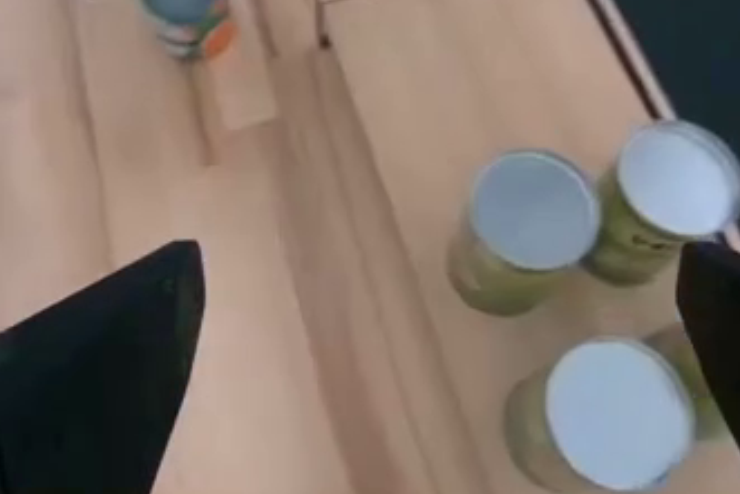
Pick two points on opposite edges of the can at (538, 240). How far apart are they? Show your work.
Physical size ≈ 6.3 cm
Endpoints: (465, 212), (582, 257)
Apparent size = √((582 - 465)² + (257 - 212)²) = 125 px
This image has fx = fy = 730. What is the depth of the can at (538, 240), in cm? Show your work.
Distance = focal length · physical size / apparent size = 730 · 6.3 / 125 = 36.8 cm
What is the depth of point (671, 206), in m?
0.382
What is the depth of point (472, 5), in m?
0.551
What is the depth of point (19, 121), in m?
0.542
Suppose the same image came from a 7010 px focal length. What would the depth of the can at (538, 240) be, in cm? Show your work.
Distance = focal length · physical size / apparent size = 7010 · 6.3 / 125 = 353.3 cm
